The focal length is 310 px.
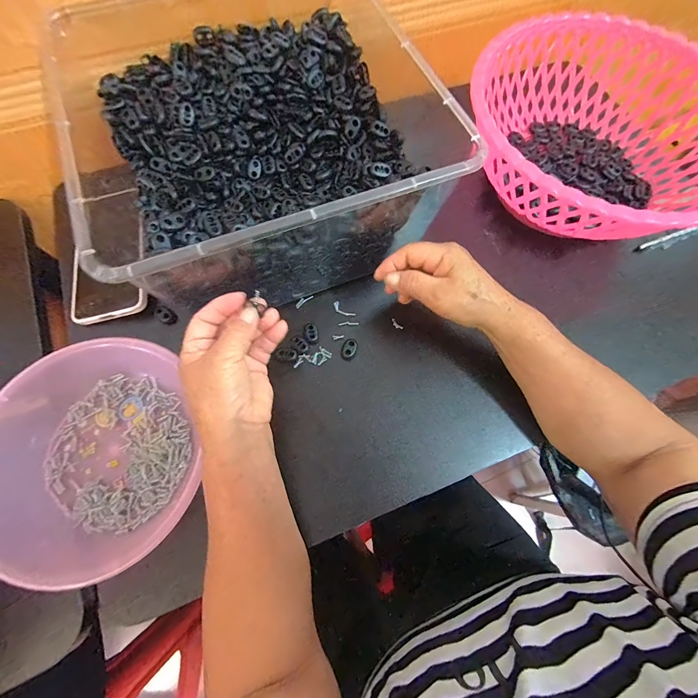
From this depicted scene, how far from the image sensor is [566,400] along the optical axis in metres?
0.272

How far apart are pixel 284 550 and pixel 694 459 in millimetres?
317

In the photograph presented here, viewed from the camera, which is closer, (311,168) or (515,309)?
(515,309)

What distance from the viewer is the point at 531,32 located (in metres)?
0.364

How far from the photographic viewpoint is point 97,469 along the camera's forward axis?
0.934ft

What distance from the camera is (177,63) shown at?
31.8 cm

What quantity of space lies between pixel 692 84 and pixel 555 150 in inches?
5.57

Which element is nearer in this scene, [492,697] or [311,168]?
[492,697]

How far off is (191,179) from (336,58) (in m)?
0.198

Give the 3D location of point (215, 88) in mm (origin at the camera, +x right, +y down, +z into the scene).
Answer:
(-137, -266, 321)

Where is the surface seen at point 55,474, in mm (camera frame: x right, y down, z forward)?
(-261, 111, 279)

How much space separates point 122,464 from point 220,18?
453mm

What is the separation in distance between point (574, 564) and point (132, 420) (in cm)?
108.6

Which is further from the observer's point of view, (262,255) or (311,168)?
(311,168)

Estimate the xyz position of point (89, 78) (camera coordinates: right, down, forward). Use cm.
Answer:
(-25.3, -26.3, 30.6)

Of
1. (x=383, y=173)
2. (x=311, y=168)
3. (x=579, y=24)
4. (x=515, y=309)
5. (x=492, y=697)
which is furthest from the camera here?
(x=579, y=24)

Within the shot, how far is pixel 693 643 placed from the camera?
173 mm

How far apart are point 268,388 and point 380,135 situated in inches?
11.09

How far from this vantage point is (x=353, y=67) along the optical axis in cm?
32.6

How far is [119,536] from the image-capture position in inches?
10.31

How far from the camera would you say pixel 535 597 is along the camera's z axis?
23.0cm

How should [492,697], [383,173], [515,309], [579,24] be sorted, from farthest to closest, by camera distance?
[579,24]
[383,173]
[515,309]
[492,697]

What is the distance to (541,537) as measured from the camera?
882mm
